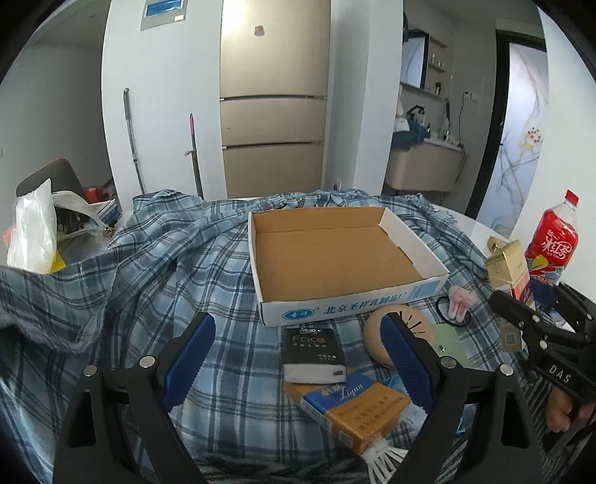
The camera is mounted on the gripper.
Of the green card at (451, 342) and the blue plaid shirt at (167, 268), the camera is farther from the blue plaid shirt.
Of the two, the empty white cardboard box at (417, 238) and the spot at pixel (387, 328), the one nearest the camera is the spot at pixel (387, 328).
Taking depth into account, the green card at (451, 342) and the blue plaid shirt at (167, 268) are 0.370 meters apart.
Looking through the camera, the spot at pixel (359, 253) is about 0.339 meters away.
